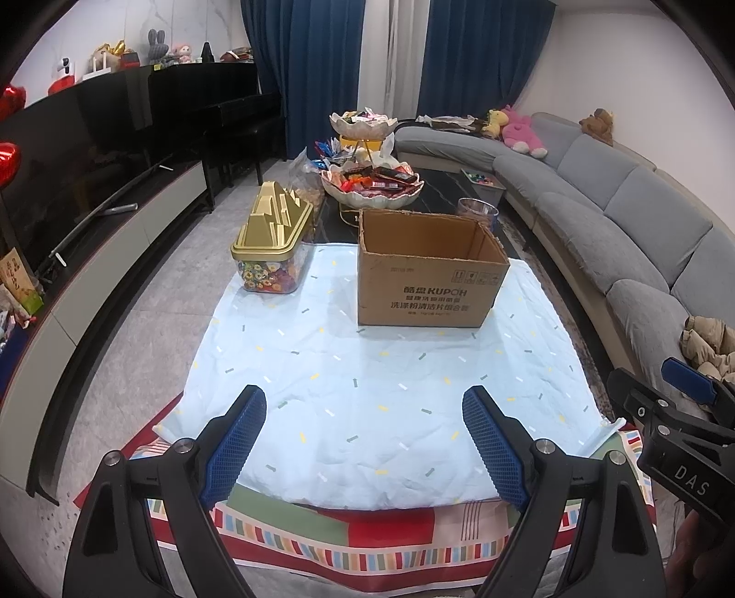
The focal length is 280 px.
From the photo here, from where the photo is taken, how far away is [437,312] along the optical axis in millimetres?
464

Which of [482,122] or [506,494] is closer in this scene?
[506,494]

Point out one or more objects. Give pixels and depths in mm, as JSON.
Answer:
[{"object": "piano", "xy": [230, 120], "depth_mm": 1355}, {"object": "tiered dish", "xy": [372, 193], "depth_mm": 669}, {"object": "candy container", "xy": [271, 249], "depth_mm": 466}]

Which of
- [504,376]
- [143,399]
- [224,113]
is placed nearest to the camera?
[504,376]

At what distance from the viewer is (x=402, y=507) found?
28.8 cm

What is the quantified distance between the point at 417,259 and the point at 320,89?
2.579 metres

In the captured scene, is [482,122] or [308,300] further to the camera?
[482,122]

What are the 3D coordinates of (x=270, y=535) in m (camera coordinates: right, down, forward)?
(-0.107, 0.253, 0.235)

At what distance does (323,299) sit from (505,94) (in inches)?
115.93

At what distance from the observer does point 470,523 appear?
331mm

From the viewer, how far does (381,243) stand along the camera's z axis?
52.9 centimetres

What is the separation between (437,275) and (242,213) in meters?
1.614

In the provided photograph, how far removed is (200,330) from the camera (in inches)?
38.48

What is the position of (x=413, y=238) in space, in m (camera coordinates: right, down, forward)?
(0.094, -0.141, 0.521)

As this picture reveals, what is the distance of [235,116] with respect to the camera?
140.6 centimetres

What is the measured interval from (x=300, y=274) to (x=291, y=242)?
9.8 centimetres

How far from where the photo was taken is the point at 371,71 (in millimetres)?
1865

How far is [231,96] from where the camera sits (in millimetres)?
1715
